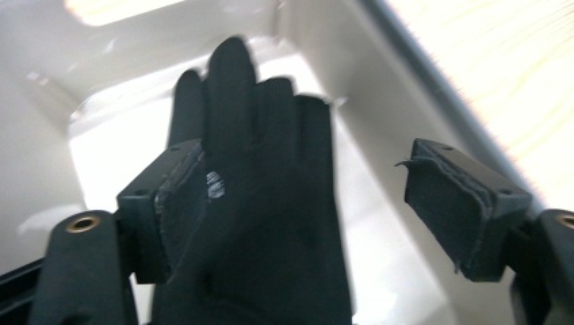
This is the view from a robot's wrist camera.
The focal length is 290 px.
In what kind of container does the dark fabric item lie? A pale, open-topped bin
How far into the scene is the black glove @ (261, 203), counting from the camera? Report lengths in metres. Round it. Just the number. 0.18
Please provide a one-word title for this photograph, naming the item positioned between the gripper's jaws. Glove
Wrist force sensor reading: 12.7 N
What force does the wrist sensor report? The wrist sensor reports a force of 12.7 N.
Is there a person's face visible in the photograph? No, there is not.
